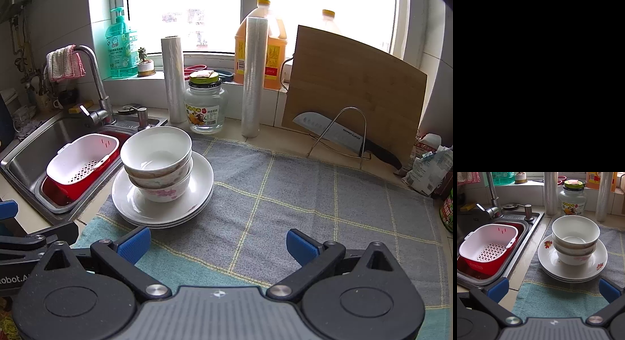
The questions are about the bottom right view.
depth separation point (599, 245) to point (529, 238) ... 10.4 centimeters
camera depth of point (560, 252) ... 31.9 centimeters
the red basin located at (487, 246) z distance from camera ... 57.4 centimeters
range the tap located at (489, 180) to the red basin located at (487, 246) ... 28.2 centimeters
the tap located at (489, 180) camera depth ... 50.3 centimeters
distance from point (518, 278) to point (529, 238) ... 15.9 centimeters
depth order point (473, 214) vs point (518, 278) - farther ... Point (473, 214)
